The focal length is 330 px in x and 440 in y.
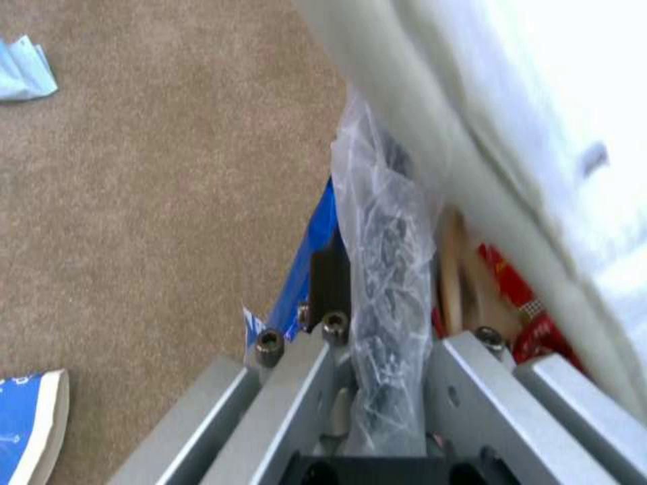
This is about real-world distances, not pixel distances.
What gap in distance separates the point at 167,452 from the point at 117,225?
18.80 inches

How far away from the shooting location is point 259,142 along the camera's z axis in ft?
1.72

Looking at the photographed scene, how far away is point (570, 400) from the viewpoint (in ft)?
0.24

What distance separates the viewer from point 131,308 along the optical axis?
0.43 m

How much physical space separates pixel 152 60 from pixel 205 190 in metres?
0.22

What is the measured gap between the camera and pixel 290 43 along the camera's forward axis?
58.6 centimetres

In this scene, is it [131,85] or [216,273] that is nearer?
[216,273]

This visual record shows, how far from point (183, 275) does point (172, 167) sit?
0.14m

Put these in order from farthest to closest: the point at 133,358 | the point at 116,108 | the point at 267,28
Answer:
1. the point at 267,28
2. the point at 116,108
3. the point at 133,358

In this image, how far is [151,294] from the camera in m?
0.44

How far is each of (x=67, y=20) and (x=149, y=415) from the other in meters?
0.53

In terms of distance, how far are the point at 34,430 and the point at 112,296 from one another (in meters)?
0.13

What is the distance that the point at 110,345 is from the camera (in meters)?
0.41

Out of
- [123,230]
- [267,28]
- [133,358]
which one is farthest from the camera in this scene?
[267,28]

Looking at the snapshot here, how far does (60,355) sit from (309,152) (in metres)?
0.39

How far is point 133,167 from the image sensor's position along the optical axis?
49.3cm

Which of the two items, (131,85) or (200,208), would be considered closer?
(200,208)

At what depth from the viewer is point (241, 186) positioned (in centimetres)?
49.8

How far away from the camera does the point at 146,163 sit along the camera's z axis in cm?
49.7

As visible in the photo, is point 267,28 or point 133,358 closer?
point 133,358

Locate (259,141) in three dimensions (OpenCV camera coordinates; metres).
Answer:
(-0.099, -0.122, 0.524)

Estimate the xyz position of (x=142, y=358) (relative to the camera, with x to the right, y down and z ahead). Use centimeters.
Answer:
(-22.6, 10.8, 41.2)

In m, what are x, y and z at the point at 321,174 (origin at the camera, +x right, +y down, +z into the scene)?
(0.000, -0.081, 0.514)
